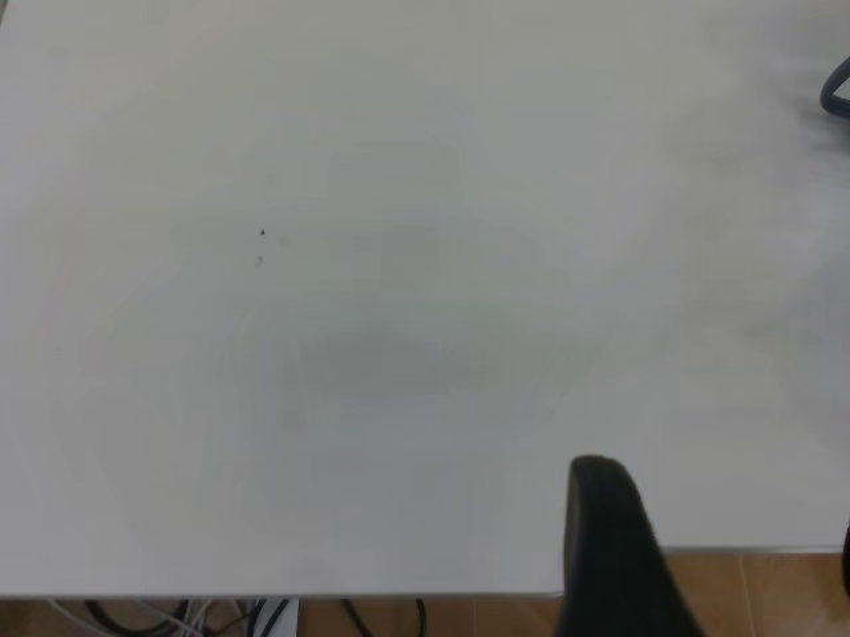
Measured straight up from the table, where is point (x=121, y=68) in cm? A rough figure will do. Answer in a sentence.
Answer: It's 0 cm up.
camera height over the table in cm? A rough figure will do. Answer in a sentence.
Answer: The camera is at 46 cm.
